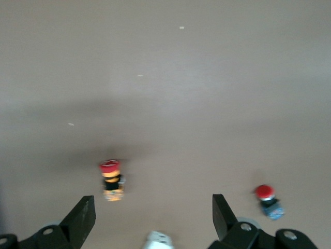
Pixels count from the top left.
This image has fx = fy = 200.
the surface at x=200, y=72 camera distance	42.0 cm.
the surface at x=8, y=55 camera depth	36.4 cm.
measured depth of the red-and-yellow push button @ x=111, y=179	39.9 cm.
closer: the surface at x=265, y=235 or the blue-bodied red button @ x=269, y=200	The surface at x=265, y=235.
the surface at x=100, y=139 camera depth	41.1 cm.
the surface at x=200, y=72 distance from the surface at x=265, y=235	35.7 cm.
